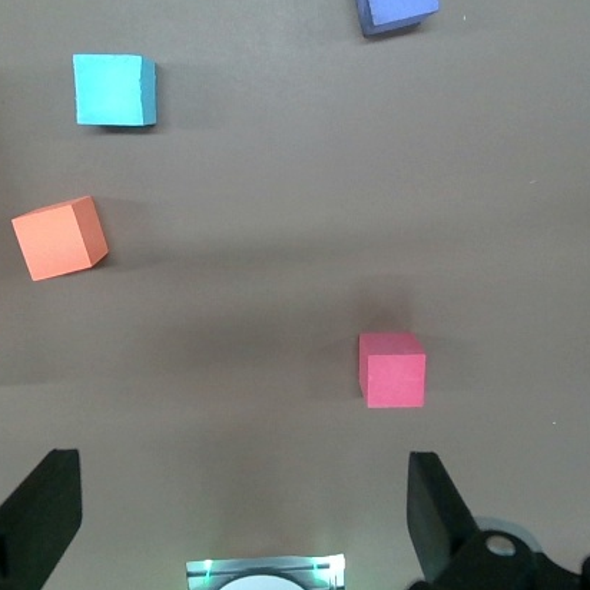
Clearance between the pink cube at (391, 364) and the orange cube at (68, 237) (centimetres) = 27.4
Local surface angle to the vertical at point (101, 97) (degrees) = 90
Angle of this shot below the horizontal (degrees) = 71
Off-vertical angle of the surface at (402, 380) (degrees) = 89
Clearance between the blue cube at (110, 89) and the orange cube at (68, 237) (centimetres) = 7.3
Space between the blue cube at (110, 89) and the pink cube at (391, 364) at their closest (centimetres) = 30.0
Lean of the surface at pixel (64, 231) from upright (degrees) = 87
